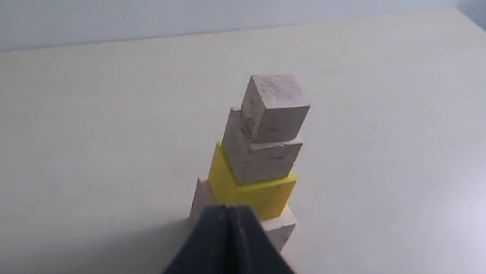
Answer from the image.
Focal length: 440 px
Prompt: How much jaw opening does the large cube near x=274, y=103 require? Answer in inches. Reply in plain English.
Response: That'd be about 2.1 inches.

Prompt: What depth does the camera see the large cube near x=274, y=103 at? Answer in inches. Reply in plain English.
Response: About 13.2 inches.

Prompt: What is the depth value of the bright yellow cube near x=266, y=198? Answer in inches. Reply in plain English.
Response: 16.1 inches, roughly.

